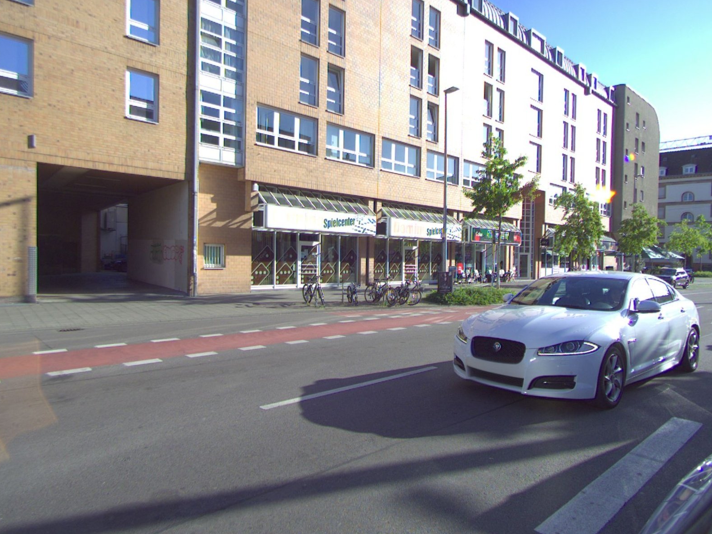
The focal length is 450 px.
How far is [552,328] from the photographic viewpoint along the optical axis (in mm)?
5012

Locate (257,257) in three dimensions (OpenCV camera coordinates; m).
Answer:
(-4.47, -0.42, 20.11)

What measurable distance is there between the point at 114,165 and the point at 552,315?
15011mm

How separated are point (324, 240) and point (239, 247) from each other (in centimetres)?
510

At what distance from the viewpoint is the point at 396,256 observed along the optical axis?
87.0 ft

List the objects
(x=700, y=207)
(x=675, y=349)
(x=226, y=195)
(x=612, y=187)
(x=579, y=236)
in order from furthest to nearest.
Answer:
(x=700, y=207), (x=612, y=187), (x=579, y=236), (x=226, y=195), (x=675, y=349)

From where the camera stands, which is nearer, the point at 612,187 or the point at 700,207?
the point at 612,187

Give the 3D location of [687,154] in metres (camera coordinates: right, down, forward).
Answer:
(54.67, -17.96, 76.69)

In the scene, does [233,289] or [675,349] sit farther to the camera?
[233,289]

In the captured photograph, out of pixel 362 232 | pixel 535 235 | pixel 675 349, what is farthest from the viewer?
pixel 535 235

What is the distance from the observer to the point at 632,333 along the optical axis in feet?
16.8

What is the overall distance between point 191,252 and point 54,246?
13.9m

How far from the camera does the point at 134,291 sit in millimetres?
16428

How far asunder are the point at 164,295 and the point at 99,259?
683 inches

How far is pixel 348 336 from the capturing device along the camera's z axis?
9.41m

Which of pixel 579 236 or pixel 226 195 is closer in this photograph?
pixel 226 195

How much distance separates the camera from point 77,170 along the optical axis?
51.3 feet

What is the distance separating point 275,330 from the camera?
1014cm

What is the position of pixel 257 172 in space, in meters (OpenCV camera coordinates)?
(-4.26, -3.93, 18.95)

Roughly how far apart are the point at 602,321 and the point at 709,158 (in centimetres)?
8834

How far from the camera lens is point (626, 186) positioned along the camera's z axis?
48.5 meters

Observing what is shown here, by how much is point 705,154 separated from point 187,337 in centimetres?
9089

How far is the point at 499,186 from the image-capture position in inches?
827
